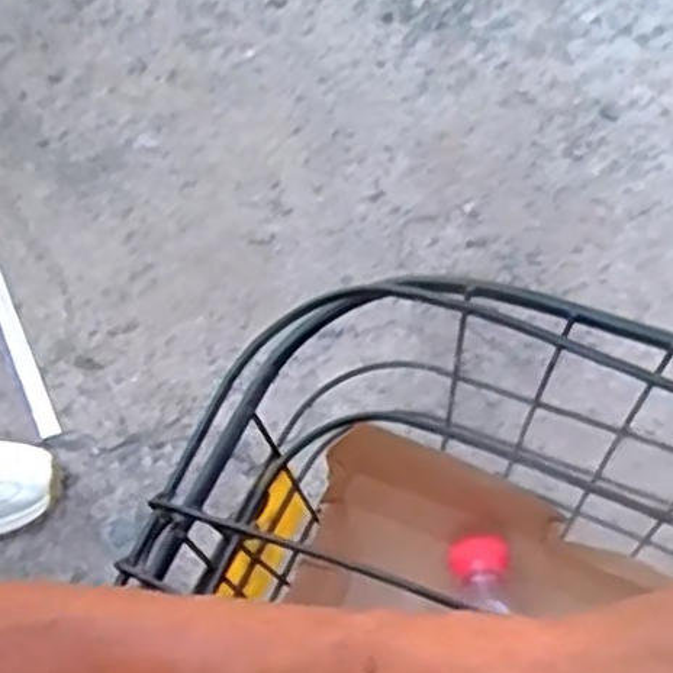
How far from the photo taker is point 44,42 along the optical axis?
150.8 cm

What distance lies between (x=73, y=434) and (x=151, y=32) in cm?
67.6

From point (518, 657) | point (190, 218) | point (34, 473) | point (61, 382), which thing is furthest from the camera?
point (190, 218)

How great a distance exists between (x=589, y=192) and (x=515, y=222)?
0.118 metres

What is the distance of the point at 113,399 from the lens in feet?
3.867

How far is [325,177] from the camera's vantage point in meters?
1.348

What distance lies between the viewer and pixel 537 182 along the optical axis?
1341 millimetres

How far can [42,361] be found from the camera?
3.978 ft

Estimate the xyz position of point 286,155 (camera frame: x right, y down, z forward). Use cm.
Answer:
(-7.0, -25.5, 137.5)

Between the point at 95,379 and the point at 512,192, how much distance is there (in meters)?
0.613

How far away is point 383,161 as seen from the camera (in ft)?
4.461

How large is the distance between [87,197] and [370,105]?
1.389 ft

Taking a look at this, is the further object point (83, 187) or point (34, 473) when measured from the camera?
point (83, 187)

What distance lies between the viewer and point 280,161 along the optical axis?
1368mm

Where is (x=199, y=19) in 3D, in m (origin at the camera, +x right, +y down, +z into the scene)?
(-0.209, -0.485, 1.506)

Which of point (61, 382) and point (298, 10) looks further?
point (298, 10)

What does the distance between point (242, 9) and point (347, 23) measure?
0.167 metres

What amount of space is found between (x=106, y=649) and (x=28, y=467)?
0.851m

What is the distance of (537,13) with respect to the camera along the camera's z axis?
1.510m

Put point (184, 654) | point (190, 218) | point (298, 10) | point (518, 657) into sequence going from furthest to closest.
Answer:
point (298, 10), point (190, 218), point (184, 654), point (518, 657)

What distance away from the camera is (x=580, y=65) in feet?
4.706

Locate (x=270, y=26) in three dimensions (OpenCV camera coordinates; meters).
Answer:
(-0.100, -0.474, 1.503)

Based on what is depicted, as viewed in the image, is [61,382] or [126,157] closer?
[61,382]
